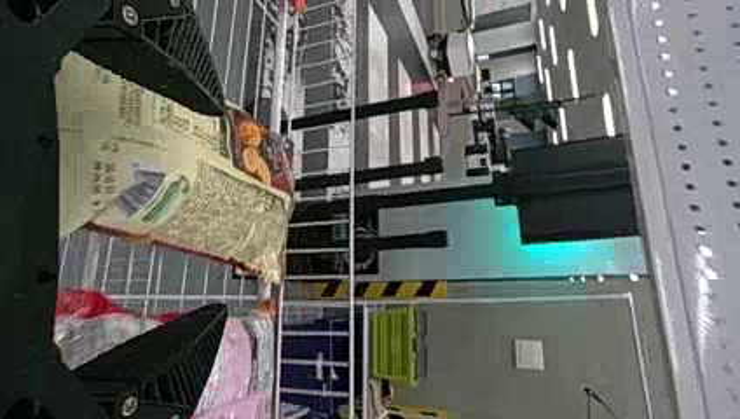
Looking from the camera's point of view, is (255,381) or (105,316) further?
(255,381)

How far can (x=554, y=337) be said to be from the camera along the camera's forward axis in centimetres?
175.8

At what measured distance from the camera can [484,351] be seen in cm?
185.8

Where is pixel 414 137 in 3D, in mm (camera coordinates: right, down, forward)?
(518, -946, 5070)

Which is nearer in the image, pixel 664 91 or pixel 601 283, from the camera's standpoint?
pixel 664 91

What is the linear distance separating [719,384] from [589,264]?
171.8 centimetres

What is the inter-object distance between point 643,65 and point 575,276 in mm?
1724

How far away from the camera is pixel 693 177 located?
0.935ft

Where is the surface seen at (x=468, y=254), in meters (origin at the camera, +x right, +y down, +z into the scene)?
(0.491, 0.244, 2.004)

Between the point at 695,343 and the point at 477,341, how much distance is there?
1740mm

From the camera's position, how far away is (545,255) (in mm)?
1859

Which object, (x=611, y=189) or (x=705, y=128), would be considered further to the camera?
(x=611, y=189)

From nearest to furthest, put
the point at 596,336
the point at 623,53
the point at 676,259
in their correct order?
the point at 676,259
the point at 623,53
the point at 596,336

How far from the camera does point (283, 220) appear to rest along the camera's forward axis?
0.35m

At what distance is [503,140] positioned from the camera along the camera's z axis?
9632mm

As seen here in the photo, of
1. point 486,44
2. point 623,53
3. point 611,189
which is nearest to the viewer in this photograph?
point 623,53

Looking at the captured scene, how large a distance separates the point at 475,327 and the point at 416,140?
3631 mm

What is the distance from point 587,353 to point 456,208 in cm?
91.5

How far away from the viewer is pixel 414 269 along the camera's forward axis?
6.891 feet

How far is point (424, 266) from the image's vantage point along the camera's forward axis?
208.0 cm

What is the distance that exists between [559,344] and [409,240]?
902 mm

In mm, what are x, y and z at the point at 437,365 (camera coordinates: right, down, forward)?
(313, 805, 1926)

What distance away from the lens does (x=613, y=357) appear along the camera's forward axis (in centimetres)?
166.4
